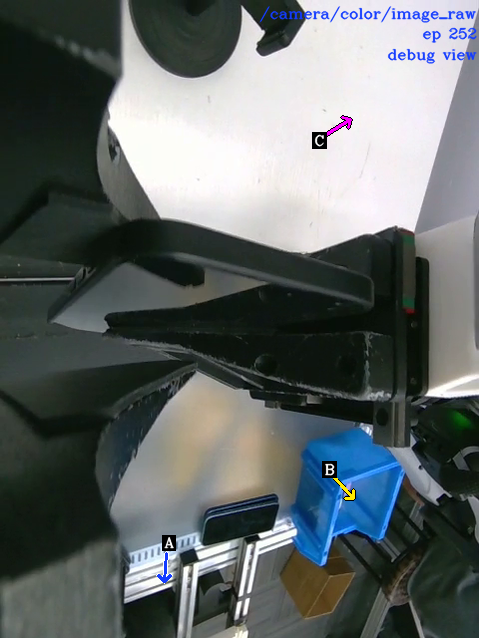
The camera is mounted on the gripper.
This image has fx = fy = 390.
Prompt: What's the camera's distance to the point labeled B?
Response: 81.1 cm

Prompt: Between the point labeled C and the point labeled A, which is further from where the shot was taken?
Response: The point labeled A

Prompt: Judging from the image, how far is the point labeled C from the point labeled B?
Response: 71.1 cm

